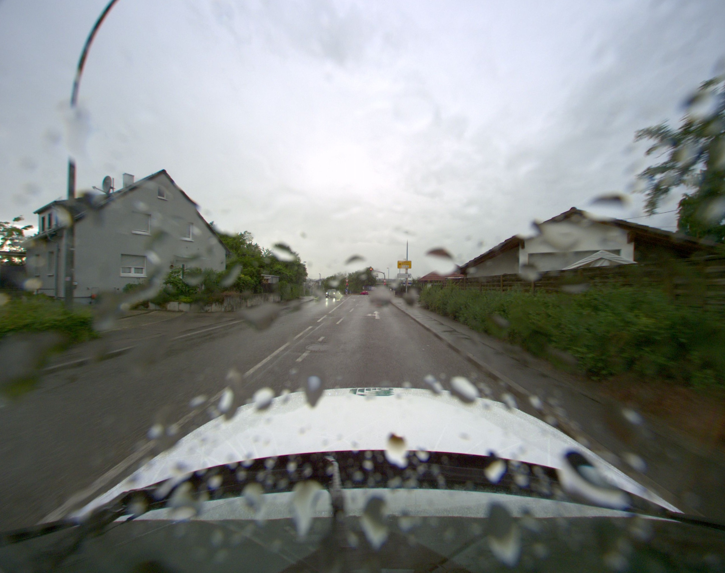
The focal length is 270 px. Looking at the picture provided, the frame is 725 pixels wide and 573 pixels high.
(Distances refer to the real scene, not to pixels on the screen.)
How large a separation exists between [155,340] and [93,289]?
11785 millimetres

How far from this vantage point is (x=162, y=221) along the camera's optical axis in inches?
700

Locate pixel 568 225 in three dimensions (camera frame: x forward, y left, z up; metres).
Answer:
(12.09, -8.97, 2.63)

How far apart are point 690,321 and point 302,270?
119 feet

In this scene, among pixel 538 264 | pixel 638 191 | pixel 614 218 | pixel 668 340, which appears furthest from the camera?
pixel 538 264

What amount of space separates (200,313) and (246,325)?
15.9 ft

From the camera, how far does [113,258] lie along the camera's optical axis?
15.7 metres

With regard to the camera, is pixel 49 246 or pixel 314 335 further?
pixel 49 246

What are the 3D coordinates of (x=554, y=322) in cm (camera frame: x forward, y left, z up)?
(522, -361, -71)

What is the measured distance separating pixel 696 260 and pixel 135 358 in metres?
10.2

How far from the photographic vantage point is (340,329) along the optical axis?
959cm

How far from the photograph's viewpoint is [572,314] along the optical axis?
4627 mm

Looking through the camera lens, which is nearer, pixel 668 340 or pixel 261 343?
pixel 668 340

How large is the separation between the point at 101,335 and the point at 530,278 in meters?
12.6

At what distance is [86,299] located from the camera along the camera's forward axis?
14759 millimetres

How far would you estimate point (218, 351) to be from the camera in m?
6.56

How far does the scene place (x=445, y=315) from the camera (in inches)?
514

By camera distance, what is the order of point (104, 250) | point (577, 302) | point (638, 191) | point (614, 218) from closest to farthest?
point (638, 191) < point (577, 302) < point (614, 218) < point (104, 250)

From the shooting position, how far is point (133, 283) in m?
16.5

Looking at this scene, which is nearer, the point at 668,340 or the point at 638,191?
the point at 668,340

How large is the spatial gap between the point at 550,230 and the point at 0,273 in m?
30.7

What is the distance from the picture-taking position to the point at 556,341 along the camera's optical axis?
4913 millimetres

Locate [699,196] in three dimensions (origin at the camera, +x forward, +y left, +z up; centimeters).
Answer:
(388, -474, 125)
